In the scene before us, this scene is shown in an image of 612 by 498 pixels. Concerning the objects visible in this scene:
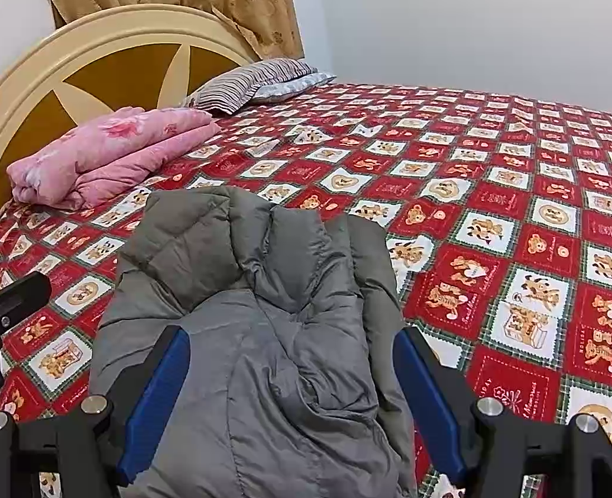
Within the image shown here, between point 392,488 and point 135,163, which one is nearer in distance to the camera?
point 392,488

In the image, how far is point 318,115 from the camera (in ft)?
3.598

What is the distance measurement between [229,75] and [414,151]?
948mm

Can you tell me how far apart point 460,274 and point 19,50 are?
1.452 meters

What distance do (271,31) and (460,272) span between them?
1806 mm

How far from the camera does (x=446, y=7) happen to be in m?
1.722

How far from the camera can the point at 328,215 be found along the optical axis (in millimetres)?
579

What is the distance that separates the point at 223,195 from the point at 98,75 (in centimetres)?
120.8

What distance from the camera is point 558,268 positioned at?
38.1cm

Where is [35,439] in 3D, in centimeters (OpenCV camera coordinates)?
(-6.6, 4.8, 6.2)

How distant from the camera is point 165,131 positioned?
2.910ft

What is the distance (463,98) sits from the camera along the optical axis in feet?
3.795

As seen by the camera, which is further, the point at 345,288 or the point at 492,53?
the point at 492,53

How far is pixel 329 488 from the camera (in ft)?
0.487

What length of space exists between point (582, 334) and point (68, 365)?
55.7cm

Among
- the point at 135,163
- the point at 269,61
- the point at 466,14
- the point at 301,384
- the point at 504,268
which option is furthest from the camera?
the point at 466,14

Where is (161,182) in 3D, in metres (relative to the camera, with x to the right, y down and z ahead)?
(-0.318, -0.144, 0.746)

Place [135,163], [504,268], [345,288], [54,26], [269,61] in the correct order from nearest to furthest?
[345,288] → [504,268] → [135,163] → [54,26] → [269,61]

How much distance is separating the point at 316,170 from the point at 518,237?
16.03 inches

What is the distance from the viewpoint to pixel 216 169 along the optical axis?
2.587 feet

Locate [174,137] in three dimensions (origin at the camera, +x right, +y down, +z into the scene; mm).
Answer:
(-356, -303, 911)

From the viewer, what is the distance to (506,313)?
0.339 meters

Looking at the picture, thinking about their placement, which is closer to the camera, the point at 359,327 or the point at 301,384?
the point at 301,384
